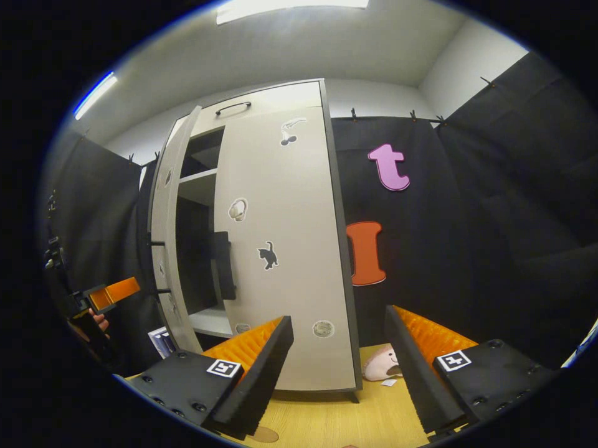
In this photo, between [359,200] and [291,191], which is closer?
[291,191]

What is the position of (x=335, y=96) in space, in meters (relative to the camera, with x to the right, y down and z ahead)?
(0.274, -1.348, 1.476)

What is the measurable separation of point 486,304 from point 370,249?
27.28 inches

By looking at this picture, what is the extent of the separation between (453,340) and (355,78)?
237.5 centimetres

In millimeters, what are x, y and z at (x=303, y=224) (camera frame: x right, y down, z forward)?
(9, 2, 381)

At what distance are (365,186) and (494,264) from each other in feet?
2.494

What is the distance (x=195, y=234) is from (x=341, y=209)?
2.020 ft

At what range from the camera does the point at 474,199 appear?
26.57 inches

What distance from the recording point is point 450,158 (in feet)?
2.626

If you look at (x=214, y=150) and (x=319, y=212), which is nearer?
(x=319, y=212)

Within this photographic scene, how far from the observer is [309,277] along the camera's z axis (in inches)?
14.29

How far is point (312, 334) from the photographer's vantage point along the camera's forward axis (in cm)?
34.4

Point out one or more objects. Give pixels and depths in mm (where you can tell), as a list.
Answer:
- small pink toy [382, 364]: 524 mm
- wooden table [331, 422]

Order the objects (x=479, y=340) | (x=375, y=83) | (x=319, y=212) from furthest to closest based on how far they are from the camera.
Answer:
(x=375, y=83) > (x=479, y=340) > (x=319, y=212)

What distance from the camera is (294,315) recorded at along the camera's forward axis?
13.99 inches

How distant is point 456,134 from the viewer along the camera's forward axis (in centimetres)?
71.2

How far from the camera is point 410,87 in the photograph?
143.7 centimetres

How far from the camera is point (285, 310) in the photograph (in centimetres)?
35.9
